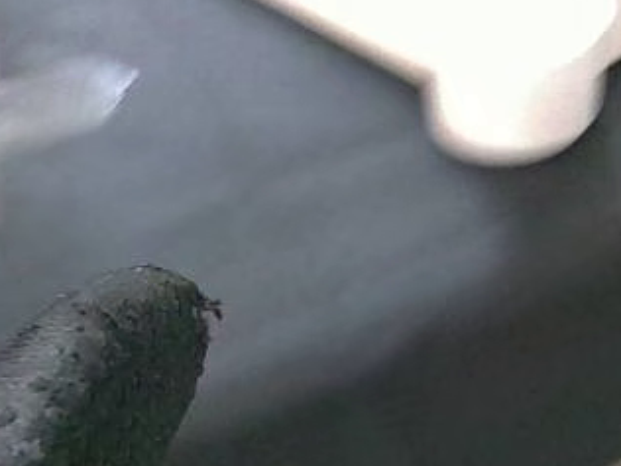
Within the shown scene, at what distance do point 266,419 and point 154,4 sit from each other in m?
0.238

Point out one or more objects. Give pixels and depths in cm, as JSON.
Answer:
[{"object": "corner socket", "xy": [511, 113], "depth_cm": 23.1}]

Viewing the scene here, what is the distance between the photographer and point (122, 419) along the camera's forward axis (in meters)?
0.079

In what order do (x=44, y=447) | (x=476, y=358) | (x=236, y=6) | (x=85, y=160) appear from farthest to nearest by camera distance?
(x=236, y=6) > (x=85, y=160) > (x=476, y=358) > (x=44, y=447)

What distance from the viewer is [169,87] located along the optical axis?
1.062ft

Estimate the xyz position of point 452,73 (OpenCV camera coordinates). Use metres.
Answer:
(0.044, -0.049, 0.241)

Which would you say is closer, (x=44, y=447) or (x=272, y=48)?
(x=44, y=447)

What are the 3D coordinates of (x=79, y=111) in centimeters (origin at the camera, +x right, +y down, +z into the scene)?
(-9.0, -4.8, 32.5)

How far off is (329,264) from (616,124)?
10.2cm

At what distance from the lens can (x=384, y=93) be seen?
286 mm

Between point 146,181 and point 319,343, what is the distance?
3.98 inches

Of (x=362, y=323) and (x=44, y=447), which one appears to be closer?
(x=44, y=447)

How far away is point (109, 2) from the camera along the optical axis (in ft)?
1.279

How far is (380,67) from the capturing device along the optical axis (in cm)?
29.9

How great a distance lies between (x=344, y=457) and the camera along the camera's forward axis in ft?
0.716

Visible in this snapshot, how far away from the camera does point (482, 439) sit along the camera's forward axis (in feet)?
0.752

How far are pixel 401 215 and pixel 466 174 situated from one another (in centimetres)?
2.5

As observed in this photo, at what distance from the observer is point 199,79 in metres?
0.322
